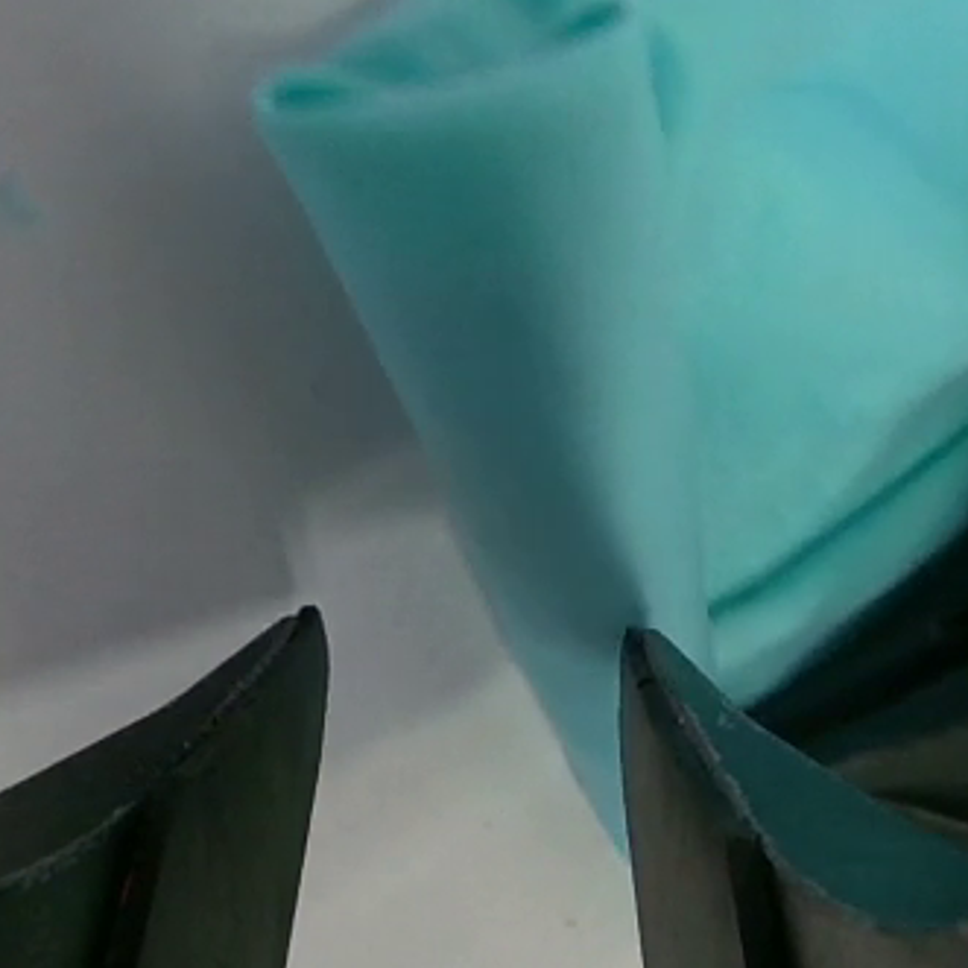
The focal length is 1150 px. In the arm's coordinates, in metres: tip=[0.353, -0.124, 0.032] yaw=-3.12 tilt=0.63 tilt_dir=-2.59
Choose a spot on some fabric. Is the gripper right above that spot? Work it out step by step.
Fabric: pixel (744, 191)
Spot straight below the gripper: (392, 560)
Gap right in the image ~ 0.053 m
Gap up in the image ~ 0.048 m
Image right, in the arm's axes = (cos(yaw), sin(yaw)) = (cos(-3.12), sin(-3.12)) = (-1.000, -0.022)
Image up, in the arm's axes = (-sin(yaw), cos(yaw)) = (0.022, -1.000)
Move = gap right * image right + gap up * image up = 0.053 * (-1.000, -0.022) + 0.048 * (0.022, -1.000) = (-0.052, -0.049) m
New position = tip + move = (0.353, -0.124) + (-0.052, -0.049) = (0.301, -0.173) m
Distance to move = sqrt((-0.052)**2 + (-0.049)**2) = 0.071 m
Lined up (within 0.02 m)? 0.071 >= 0.02, so no
